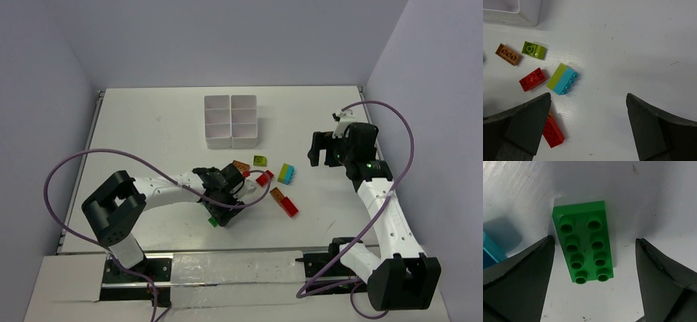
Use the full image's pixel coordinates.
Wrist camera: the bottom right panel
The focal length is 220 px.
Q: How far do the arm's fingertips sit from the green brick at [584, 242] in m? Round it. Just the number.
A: 0.01
